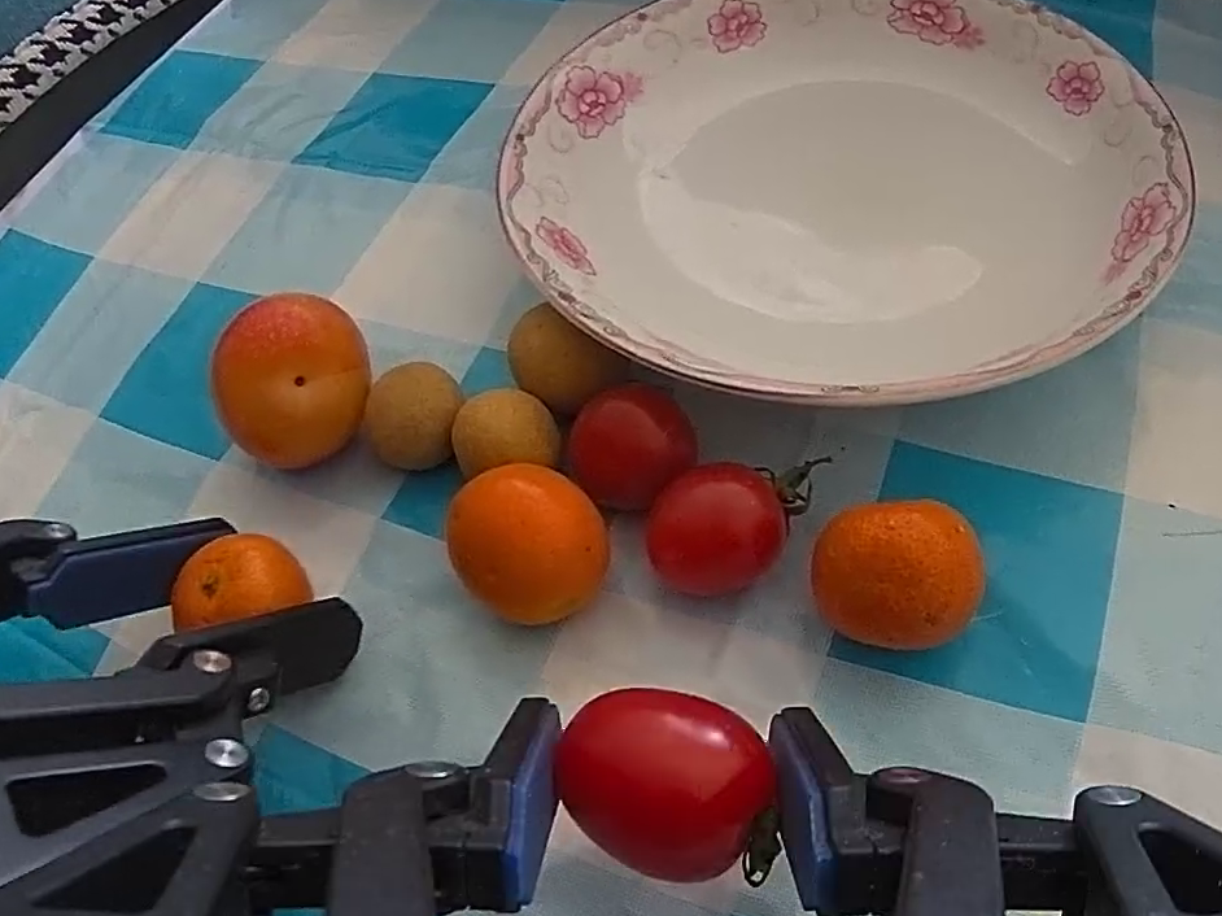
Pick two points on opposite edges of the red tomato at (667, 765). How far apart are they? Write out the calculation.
Actual span ≈ 2.7 cm
Edges: (666, 881), (669, 690)
Span in pixels = √((669 − 666)² + (881 − 690)²) = 191 px
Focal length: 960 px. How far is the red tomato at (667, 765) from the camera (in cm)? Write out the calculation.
Distance = focal length × actual span / span in pixels = 960 × 2.7 / 191 = 13.6 cm
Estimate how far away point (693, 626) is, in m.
0.205
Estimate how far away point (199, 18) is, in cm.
37.6
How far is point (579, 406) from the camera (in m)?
0.227
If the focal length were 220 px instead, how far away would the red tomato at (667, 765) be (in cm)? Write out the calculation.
Distance = focal length × actual span / span in pixels = 220 × 2.7 / 191 = 3.1 cm
